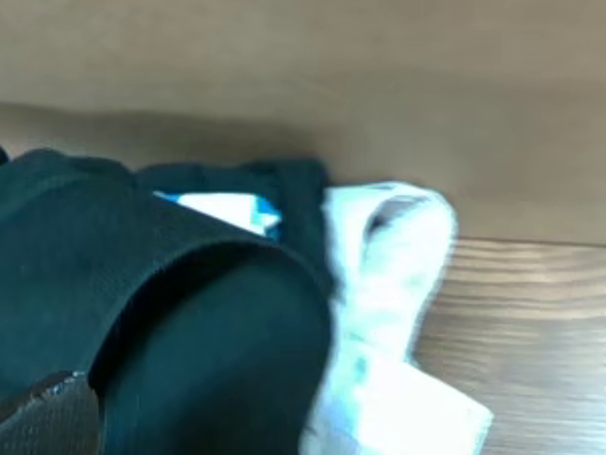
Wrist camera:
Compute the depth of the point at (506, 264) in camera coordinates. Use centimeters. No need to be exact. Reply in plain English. The point at (506, 264) has a depth from the camera of 37 cm.
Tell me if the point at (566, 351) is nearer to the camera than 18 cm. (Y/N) N
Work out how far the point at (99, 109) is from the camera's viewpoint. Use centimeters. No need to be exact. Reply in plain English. The camera sees the point at (99, 109) at a depth of 29 cm.
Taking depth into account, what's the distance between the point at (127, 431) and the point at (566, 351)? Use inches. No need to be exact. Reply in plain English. Measured point to point, the point at (127, 431) and the point at (566, 351) are 10 in apart.
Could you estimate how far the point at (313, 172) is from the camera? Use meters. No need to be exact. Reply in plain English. In camera coordinates, the point at (313, 172) has a depth of 0.28 m.
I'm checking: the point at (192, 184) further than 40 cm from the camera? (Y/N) N
